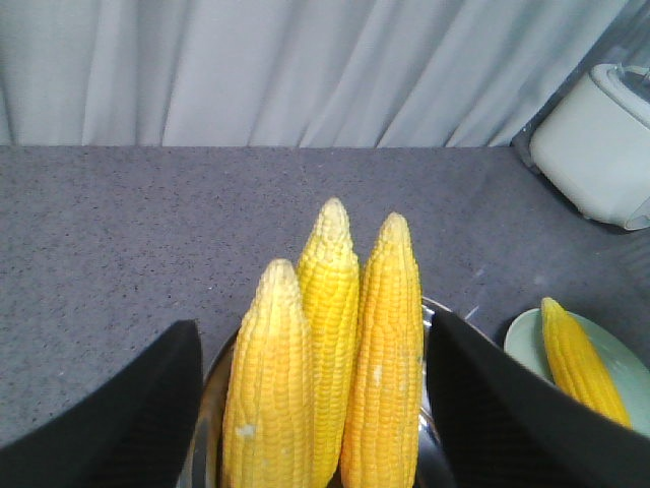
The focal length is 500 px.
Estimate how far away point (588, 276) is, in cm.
68.8
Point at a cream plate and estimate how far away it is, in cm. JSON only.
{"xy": [524, 341], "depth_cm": 54.6}
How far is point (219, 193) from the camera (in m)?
0.567
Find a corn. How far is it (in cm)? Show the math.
Position in the image: (269, 404)
Endpoints: (231, 372), (310, 375)
Size in pixels = √((310 - 231)² + (375 - 372)²) = 79 px
Real size ≈ 4.2 cm
Depth = focal length × real size / size in pixels = 500 × 4.2 / 79 = 26.6 cm
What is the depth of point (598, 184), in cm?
73.3
